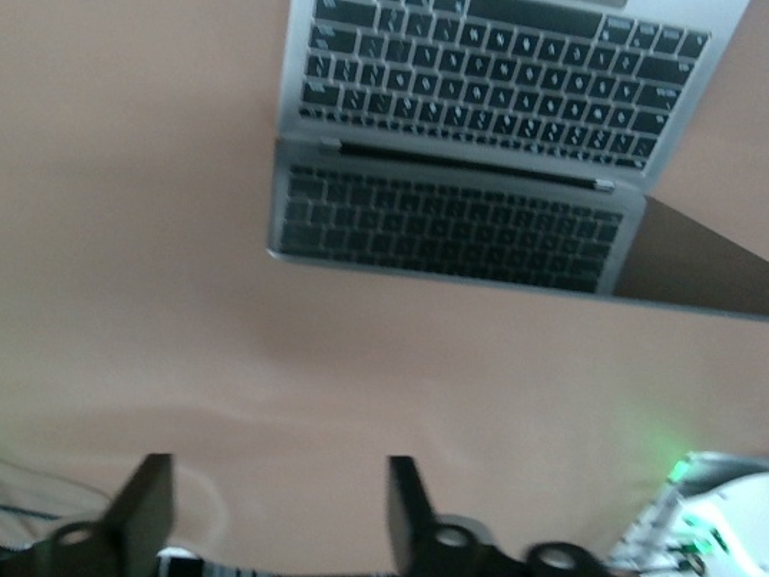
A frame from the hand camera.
Prompt: Fingertips to the laptop @ 493,79, what's the distance? Use m. Use a full sentence.
Response: Measured from the fingertips, the laptop @ 493,79 is 0.329 meters away.

